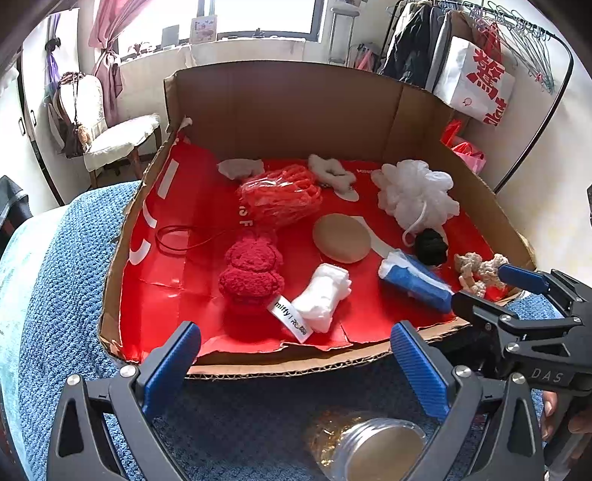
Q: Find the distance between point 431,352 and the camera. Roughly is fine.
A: Estimated at 3 inches.
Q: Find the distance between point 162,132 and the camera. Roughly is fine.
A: Estimated at 58 inches.
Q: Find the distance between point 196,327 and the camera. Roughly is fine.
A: Estimated at 4 inches.
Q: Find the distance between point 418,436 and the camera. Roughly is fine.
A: Estimated at 2 inches.
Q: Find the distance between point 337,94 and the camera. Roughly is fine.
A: Estimated at 10 inches.
